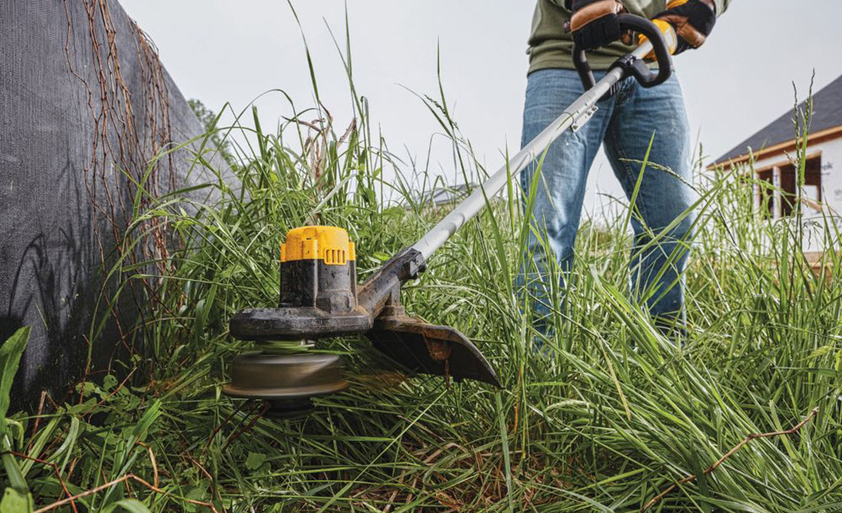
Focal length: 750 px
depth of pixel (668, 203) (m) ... 1.7
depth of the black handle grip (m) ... 1.5
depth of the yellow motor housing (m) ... 0.9
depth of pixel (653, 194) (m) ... 1.7
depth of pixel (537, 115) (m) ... 1.7
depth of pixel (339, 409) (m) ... 1.1
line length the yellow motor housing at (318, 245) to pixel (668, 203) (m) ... 1.0
